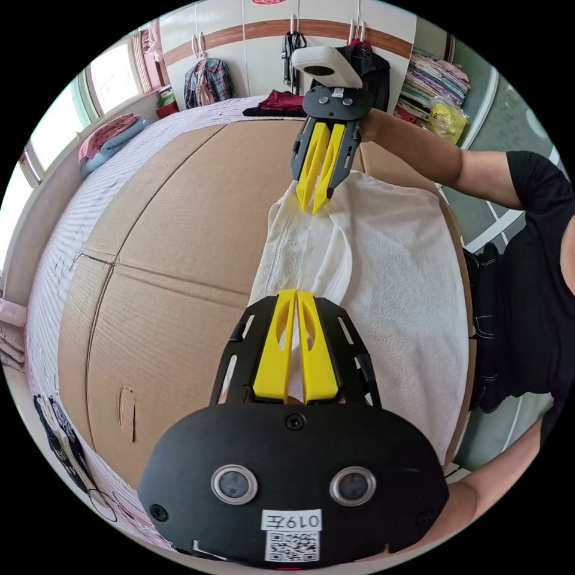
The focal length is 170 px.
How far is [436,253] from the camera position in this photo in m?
0.313

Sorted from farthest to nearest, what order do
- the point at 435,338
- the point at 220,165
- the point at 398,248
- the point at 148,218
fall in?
the point at 220,165 → the point at 148,218 → the point at 398,248 → the point at 435,338

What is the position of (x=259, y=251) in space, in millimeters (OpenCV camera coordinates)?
(-58, -73, 306)

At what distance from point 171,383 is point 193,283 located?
190 millimetres

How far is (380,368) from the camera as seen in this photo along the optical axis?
9.06 inches

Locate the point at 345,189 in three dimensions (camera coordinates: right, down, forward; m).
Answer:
(0.135, -0.248, 0.357)

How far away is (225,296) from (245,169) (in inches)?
15.10

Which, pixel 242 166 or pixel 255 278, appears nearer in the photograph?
pixel 255 278

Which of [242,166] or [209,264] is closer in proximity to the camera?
[209,264]

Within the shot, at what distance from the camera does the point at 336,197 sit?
34.5 cm

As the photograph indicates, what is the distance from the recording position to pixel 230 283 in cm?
28.8

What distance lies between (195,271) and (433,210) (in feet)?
2.073

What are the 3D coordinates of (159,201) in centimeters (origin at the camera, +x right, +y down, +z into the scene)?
(-40.1, -27.2, 37.5)

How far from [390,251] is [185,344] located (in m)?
0.427

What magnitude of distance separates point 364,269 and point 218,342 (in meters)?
0.283

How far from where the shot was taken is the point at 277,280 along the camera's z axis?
0.274 m

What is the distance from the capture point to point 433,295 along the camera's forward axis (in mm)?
279

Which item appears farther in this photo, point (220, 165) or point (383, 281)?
point (220, 165)

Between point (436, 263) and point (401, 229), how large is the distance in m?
0.118

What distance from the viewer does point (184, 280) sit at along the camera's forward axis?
0.290 meters

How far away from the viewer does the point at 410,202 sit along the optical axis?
35.5 cm

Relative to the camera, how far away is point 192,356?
0.246 m

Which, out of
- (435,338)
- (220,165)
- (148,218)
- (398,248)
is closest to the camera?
(435,338)
